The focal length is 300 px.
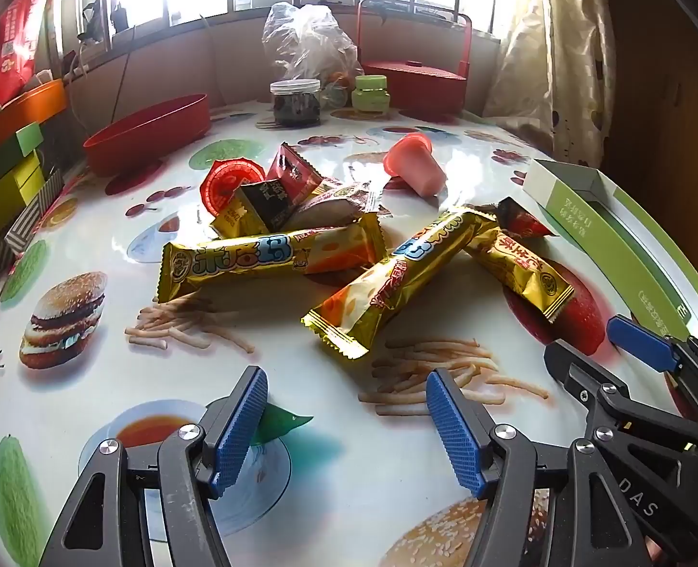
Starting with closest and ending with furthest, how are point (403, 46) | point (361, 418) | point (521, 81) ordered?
1. point (361, 418)
2. point (403, 46)
3. point (521, 81)

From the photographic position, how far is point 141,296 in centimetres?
15.0

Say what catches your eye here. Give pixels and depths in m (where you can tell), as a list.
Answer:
- red jelly cup (231, 186)
- lidded jar (296, 102): 0.342 m
- red bowl (149, 133): 0.273 m
- plastic bag (308, 37)
- green jar (371, 92): 0.374 m
- red handled basket (414, 70): 0.405 m

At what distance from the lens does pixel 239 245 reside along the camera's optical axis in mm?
145

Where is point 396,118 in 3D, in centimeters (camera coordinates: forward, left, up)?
(39.2, -7.2, 24.8)

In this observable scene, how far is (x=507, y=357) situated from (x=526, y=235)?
10.2 cm

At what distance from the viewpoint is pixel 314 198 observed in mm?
174

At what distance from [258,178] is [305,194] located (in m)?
0.042

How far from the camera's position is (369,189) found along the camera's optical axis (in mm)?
162

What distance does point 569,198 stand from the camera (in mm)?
195

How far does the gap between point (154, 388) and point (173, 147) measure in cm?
33.5

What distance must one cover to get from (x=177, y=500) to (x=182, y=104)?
0.567 metres

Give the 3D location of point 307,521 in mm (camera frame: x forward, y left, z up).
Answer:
(81, 15, -86)

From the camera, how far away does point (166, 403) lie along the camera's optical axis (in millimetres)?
109

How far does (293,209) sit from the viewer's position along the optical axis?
16.8cm

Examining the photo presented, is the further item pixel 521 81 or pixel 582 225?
pixel 521 81

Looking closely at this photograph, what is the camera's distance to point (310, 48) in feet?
1.179

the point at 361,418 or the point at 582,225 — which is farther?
the point at 582,225
